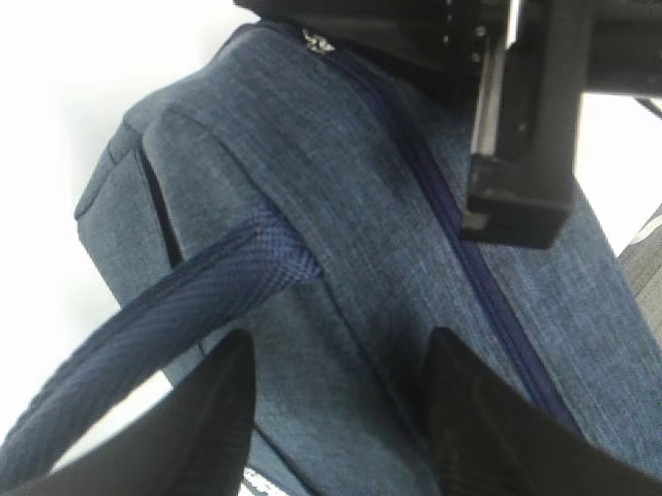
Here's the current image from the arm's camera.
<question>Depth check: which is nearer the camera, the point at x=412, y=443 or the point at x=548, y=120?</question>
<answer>The point at x=548, y=120.</answer>
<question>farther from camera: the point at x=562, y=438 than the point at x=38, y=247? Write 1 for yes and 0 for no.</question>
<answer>0</answer>
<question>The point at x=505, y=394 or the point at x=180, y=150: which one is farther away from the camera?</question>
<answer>The point at x=180, y=150.</answer>
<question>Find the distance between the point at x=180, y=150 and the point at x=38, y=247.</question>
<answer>7.2 inches.</answer>
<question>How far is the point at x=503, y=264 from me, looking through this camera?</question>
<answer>5.3 inches.</answer>
